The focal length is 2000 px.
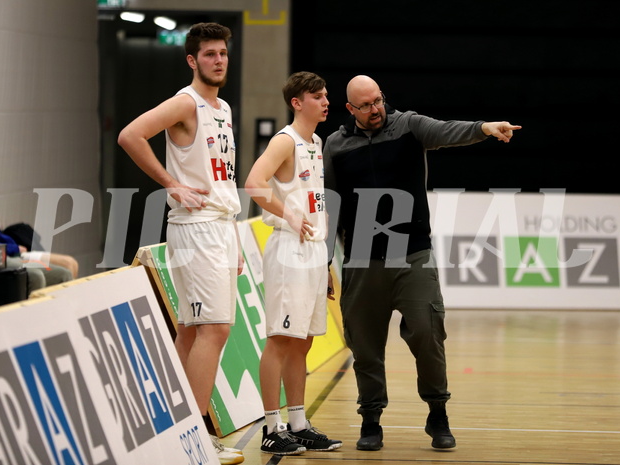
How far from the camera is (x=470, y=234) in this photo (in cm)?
2112

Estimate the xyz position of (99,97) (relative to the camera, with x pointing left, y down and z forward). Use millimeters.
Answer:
(2575, -1651, 24470)

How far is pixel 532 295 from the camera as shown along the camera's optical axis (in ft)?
67.7

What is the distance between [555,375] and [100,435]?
25.1 feet

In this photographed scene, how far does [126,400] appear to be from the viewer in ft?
23.5

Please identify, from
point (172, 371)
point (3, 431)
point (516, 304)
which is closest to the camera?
point (3, 431)

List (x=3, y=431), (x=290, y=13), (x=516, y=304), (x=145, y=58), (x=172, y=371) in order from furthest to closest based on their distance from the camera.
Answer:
1. (x=145, y=58)
2. (x=290, y=13)
3. (x=516, y=304)
4. (x=172, y=371)
5. (x=3, y=431)

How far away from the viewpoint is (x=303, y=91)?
376 inches

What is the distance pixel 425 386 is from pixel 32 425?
13.1 feet

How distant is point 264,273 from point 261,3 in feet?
50.3

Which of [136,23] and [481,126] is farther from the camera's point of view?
[136,23]

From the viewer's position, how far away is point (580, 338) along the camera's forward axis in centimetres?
1719

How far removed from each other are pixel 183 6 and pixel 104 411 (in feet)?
60.0

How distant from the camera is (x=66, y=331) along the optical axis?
663cm

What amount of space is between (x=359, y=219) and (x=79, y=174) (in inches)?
524

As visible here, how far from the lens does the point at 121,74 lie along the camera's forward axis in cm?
3127

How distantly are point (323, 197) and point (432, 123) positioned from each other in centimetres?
68

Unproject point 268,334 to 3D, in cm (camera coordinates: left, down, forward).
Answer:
(20, 48, 948)

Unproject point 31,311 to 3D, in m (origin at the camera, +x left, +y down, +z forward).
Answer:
(0.87, 0.25, 6.28)

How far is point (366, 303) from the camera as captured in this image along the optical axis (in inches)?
383

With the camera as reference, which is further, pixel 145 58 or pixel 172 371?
pixel 145 58

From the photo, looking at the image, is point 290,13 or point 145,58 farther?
point 145,58

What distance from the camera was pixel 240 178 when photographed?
25.2m
